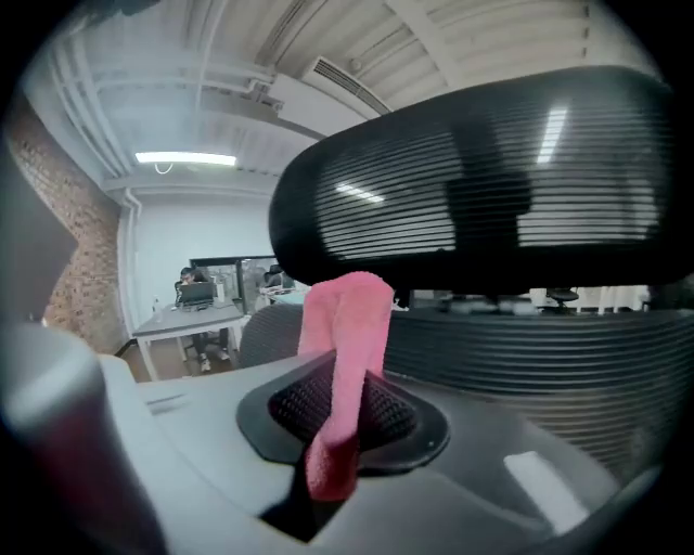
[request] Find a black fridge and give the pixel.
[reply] I can't tell, because I don't see any black fridge.
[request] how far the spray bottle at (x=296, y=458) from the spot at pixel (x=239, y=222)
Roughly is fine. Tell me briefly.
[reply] I don't see the spray bottle anywhere in the frame.
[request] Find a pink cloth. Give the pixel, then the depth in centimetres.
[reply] (x=347, y=337), 10 centimetres
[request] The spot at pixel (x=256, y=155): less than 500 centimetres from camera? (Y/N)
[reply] Y.
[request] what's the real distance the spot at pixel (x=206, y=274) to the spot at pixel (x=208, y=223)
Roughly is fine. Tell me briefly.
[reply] Approximately 89 centimetres.
